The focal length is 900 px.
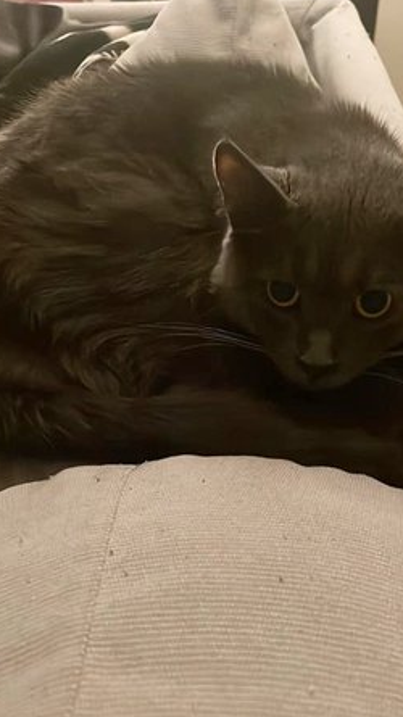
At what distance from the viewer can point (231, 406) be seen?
3.07 feet

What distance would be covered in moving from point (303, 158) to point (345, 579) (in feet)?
2.08

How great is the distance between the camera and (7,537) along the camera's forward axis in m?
0.74

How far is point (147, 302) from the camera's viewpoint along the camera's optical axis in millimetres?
1054

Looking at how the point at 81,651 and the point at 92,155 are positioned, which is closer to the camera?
the point at 81,651

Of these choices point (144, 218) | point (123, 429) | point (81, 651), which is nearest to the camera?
point (81, 651)

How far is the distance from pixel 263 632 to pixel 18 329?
60 cm

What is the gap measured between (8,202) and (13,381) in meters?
0.27

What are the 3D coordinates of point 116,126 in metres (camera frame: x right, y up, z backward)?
(-0.11, 0.31, -1.21)

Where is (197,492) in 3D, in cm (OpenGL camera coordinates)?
(0, -11, -74)

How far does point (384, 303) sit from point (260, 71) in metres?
0.52

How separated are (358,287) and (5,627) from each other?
565mm

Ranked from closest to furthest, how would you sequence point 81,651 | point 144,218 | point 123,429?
point 81,651
point 123,429
point 144,218

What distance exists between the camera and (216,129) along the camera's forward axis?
1188 millimetres

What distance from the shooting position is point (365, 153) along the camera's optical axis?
1.12 meters

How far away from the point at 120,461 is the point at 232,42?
36.5 inches

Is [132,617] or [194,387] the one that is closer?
[132,617]

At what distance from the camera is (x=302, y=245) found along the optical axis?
1.02 m

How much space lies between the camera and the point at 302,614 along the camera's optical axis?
1.95 feet

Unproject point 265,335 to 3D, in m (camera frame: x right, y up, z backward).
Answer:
(0.07, 0.03, -1.06)

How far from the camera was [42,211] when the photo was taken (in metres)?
1.12

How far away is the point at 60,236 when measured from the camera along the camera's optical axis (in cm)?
109
